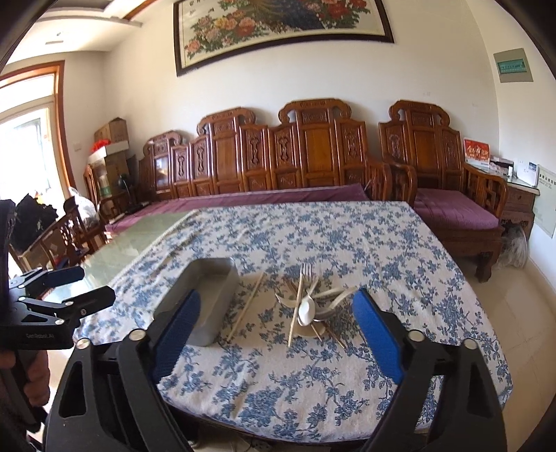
From where the camera stands, is the metal fork at (305, 274) or the carved wooden bench at (313, 152) closer? metal fork
Let me check the distance from the metal fork at (305, 274) to pixel (200, 80). [cm] No need to be exact. Just the number. 180
I'm trying to figure out how much farther back pixel (420, 109) is than the white spoon at (305, 312). Any idea in cm? No need to be exact. Just the number. 75
Is it the case that pixel (279, 419) is closer to the camera than pixel (280, 74)? Yes.
Estimate the camera's range to pixel (319, 66). [cm] No need to be exact. Just the number. 117
Need to know how much deeper pixel (200, 80) is than pixel (333, 371). [cm] No need to be exact. Just the number. 111
Tell me the distance from the viewpoint to pixel (424, 174). [cm] No need to be exact. Just the number. 121
